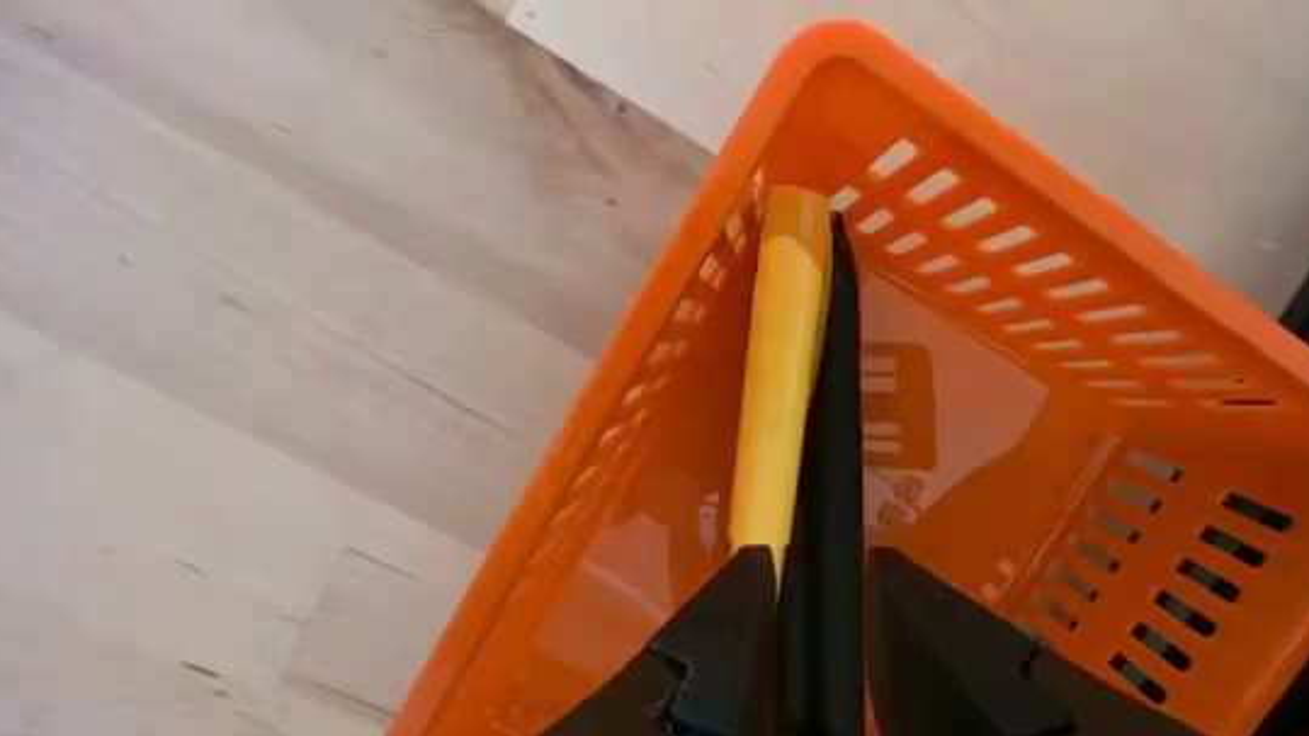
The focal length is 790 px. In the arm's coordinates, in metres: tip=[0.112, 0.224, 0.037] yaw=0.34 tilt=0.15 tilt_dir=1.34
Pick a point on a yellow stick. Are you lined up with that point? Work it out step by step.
Yellow stick: at (778, 365)
Going straight down, the gripper lands at: (825, 565)
Offset right in the picture ~ -0.006 m
Offset up in the picture ~ 0.028 m
Picture right, in the arm's axes = (cos(yaw), sin(yaw)) = (cos(0.34), sin(0.34)) = (0.943, 0.333)
Picture up, in the arm's axes = (-sin(yaw), cos(yaw)) = (-0.333, 0.943)
Move = offset right * picture right + offset up * picture up = -0.006 * (0.943, 0.333) + 0.028 * (-0.333, 0.943) = (-0.015, 0.024) m
Goal = tip + move = (0.112, 0.224) + (-0.015, 0.024) = (0.097, 0.248) m
Length of the move = sqrt((-0.015)**2 + 0.024**2) = 0.028 m
Lined up (within 0.02 m)? 0.028 >= 0.02, so no
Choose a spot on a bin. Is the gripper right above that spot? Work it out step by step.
Bin: at (1123, 365)
Going straight down, the gripper lands at: (825, 565)
Offset right in the picture ~ 0.055 m
Offset up in the picture ~ 0.025 m
Picture right, in the arm's axes = (cos(yaw), sin(yaw)) = (cos(0.34), sin(0.34)) = (0.943, 0.333)
Picture up, in the arm's axes = (-sin(yaw), cos(yaw)) = (-0.333, 0.943)
Move = offset right * picture right + offset up * picture up = 0.055 * (0.943, 0.333) + 0.025 * (-0.333, 0.943) = (0.044, 0.042) m
Goal = tip + move = (0.112, 0.224) + (0.044, 0.042) = (0.156, 0.266) m
Length of the move = sqrt(0.044**2 + 0.042**2) = 0.061 m
Lined up (within 0.02 m)? 0.061 >= 0.02, so no
